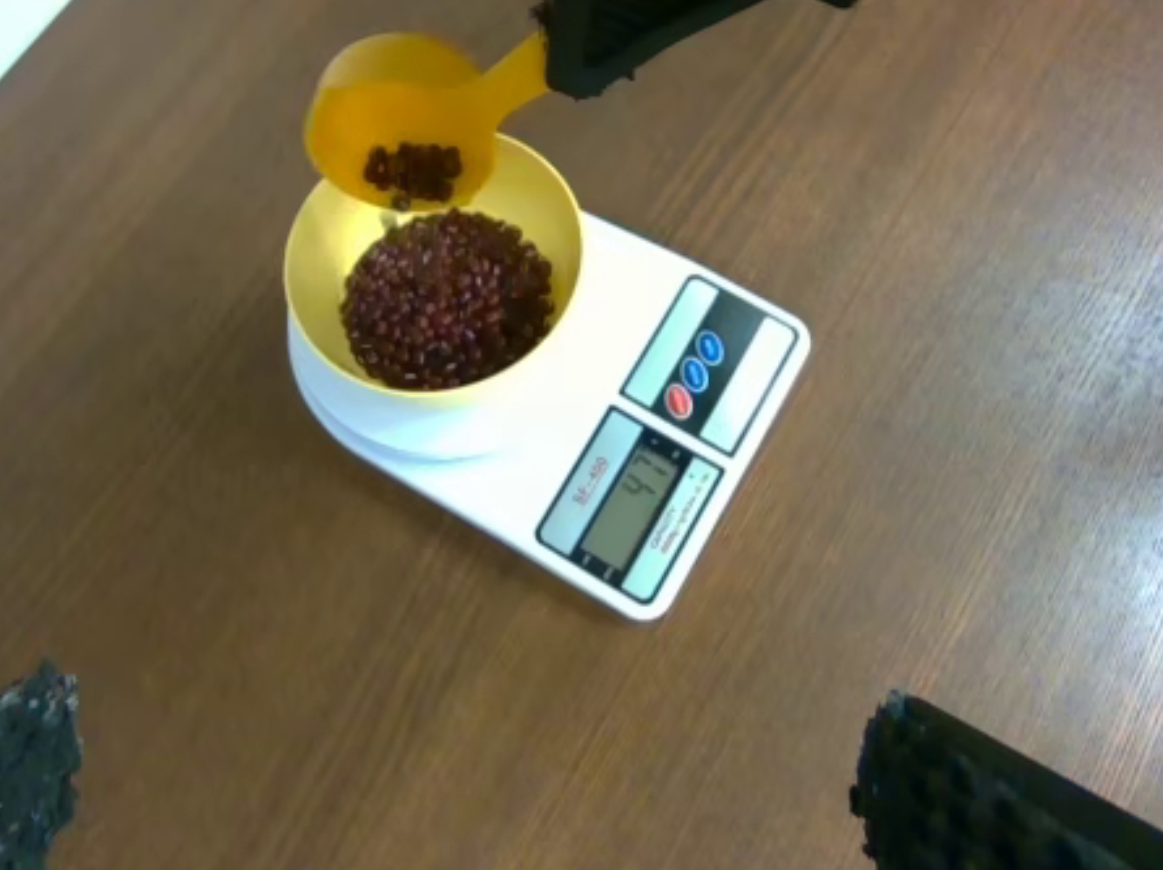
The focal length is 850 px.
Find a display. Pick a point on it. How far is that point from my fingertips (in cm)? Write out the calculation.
Where the fingertips would meet: pixel (474, 735), depth ≈ 9.5 cm
Display: pixel (633, 500), depth ≈ 35.8 cm
Ahead = object depth - fingertip depth = 35.8 - 9.5 = 26.3 cm
Right of the fingertips ≈ 6.4 cm
Down from the fingertips ≈ -0.6 cm
Straight-line distance = √(ahead² + right² + down²) = √(26.3² + 6.4² + (-0.6)²) = 27.1 cm
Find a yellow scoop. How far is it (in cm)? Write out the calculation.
Location: (403, 92)
Edge pixels: (307, 120), (500, 120)
Size in pixels = 500 - 307 = 193 px
True size ≈ 6.5 cm
Depth = focal length · true size / size in pixels = 850 · 6.5 / 193 = 28.6 cm
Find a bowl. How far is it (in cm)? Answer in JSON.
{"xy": [524, 197], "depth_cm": 35.8}
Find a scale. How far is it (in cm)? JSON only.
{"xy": [589, 468], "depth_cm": 36.0}
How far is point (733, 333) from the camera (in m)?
0.376
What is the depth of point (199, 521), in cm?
39.8
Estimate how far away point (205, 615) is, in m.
0.383
